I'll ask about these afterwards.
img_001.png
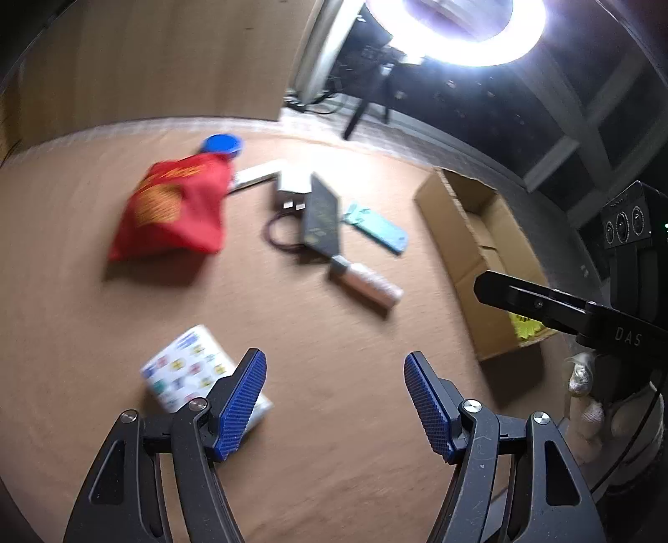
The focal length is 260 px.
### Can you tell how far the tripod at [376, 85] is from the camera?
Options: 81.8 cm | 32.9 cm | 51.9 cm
32.9 cm

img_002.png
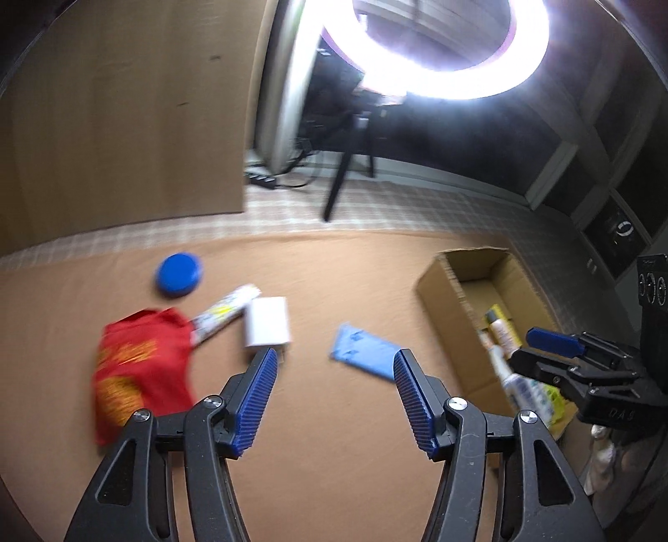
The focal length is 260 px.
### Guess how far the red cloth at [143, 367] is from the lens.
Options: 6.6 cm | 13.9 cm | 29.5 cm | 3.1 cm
13.9 cm

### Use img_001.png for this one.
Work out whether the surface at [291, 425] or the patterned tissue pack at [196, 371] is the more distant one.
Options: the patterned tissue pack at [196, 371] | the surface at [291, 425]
the surface at [291, 425]

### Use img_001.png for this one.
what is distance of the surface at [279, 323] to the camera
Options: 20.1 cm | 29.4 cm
20.1 cm

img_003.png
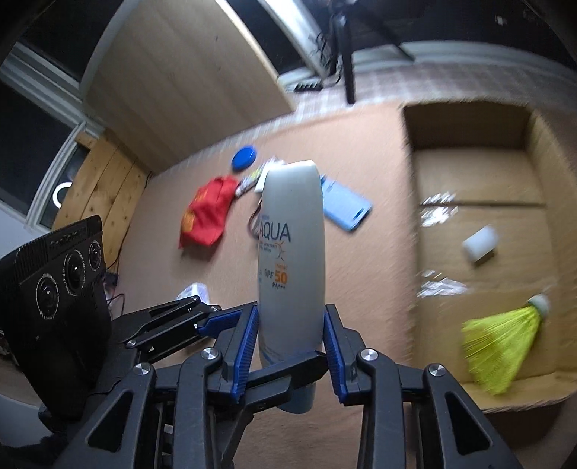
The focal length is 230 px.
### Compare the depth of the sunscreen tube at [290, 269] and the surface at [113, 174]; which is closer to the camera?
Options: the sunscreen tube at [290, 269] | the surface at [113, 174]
the sunscreen tube at [290, 269]

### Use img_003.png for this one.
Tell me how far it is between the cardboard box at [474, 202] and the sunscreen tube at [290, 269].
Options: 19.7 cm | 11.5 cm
19.7 cm

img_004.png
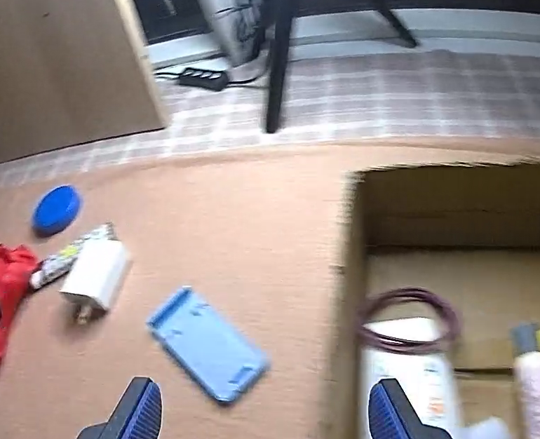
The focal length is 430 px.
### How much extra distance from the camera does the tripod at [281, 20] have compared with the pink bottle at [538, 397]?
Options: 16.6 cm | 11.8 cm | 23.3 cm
16.6 cm

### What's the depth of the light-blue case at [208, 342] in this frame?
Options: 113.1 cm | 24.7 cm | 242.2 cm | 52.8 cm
24.7 cm

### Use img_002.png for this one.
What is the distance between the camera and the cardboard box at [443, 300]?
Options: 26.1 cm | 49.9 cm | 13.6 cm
26.1 cm

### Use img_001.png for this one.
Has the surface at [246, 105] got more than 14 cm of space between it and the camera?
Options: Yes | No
Yes

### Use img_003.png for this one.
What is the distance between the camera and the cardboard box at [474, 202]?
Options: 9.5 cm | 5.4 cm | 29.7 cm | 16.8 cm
16.8 cm

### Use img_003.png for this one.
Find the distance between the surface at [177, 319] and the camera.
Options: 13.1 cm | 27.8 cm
13.1 cm

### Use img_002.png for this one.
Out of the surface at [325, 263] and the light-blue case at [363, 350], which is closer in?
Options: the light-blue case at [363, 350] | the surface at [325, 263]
the light-blue case at [363, 350]

